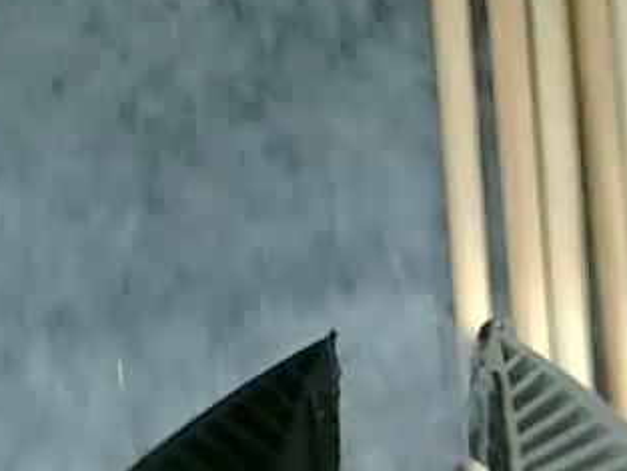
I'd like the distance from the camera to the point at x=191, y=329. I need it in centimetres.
Depth: 15.4 centimetres.
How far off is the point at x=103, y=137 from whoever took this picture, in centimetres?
It's about 15.0 centimetres away.
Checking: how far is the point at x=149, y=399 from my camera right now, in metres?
The point at x=149, y=399 sits about 0.157 metres away.
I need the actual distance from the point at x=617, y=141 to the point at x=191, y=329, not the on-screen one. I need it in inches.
The distance is about 3.0 inches.
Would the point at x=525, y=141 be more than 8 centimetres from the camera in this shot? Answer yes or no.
yes
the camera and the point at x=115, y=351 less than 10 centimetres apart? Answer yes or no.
no
